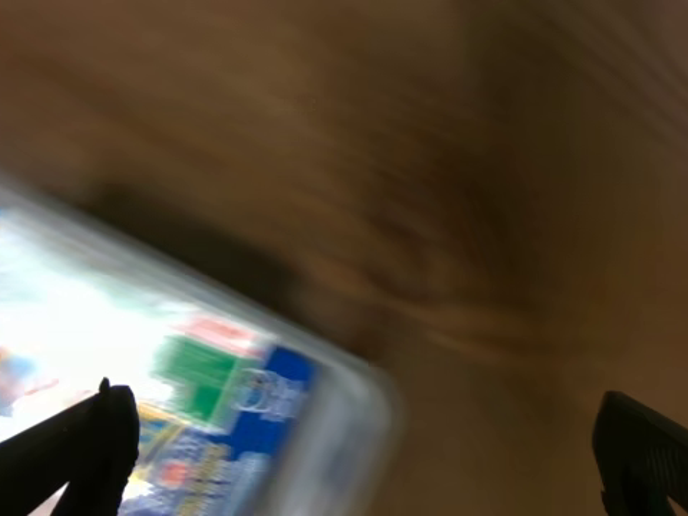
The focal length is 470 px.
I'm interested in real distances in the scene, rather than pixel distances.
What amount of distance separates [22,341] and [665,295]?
379 mm

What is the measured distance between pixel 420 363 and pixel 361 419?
1.91 inches

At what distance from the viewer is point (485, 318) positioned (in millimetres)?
291

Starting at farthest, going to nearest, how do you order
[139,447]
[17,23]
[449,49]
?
[449,49] → [17,23] → [139,447]

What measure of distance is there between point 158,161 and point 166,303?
0.304 ft

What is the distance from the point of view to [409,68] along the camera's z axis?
0.28 metres

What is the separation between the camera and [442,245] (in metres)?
0.28

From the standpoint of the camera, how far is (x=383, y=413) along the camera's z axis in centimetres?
28.0

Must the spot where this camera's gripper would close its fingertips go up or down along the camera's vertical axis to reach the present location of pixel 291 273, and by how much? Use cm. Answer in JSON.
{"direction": "up", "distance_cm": 2.6}

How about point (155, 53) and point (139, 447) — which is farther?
point (155, 53)

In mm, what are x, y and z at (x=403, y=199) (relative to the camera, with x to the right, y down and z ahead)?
(36, -35, 280)

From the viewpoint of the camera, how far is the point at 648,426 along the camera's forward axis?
76 mm

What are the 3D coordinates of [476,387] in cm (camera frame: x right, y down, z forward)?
(8.4, 8.2, 29.1)

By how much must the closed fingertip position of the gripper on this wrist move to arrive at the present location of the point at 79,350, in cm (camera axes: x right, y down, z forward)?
(-11.3, 0.4, 10.1)

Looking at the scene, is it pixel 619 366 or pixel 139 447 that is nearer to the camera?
pixel 139 447

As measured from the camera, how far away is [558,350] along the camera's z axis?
30.2 cm

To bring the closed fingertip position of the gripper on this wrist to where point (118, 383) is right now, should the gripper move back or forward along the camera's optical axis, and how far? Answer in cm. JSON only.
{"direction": "forward", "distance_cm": 10.4}

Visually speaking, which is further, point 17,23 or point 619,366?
point 619,366

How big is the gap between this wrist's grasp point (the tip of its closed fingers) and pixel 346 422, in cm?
19.1

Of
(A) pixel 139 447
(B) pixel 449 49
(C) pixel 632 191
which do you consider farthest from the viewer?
(C) pixel 632 191

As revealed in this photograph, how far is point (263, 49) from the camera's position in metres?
0.26

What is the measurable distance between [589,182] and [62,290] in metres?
0.31

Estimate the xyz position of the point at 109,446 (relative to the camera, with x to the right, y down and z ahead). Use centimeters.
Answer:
(-4.3, 3.5, 8.8)

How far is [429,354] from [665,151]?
0.728ft

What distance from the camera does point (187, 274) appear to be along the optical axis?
25.9cm

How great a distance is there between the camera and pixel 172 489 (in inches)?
8.57

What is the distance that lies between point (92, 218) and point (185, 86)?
0.283 ft
